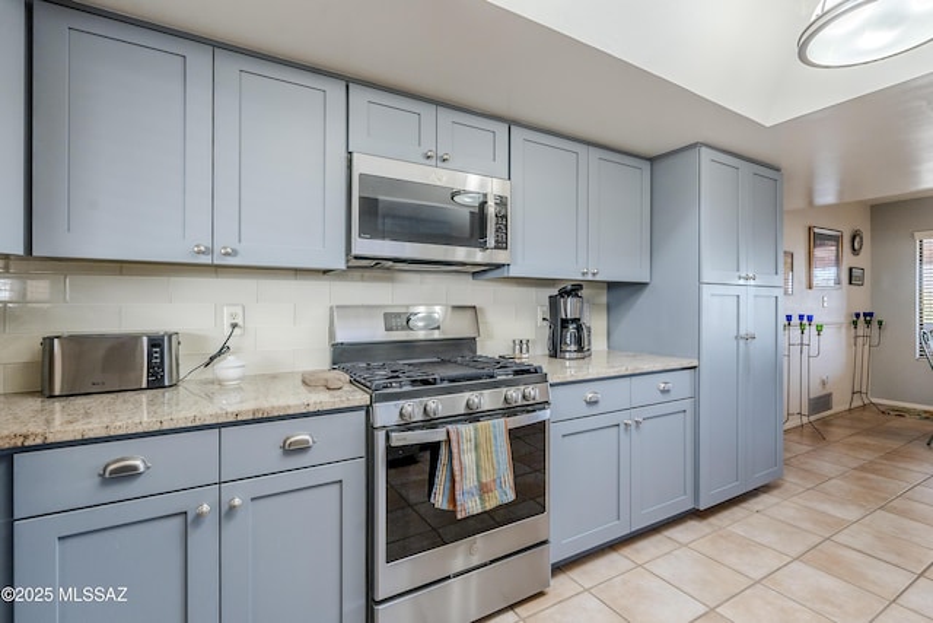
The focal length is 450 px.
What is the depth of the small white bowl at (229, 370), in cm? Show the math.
Edge pixels: (214, 369), (245, 369)
Physical span ≈ 11.5 cm
Apparent span = 245 - 214 = 31 px
Depth = focal length * physical span / apparent span = 450 * 11.5 / 31 = 166.9 cm
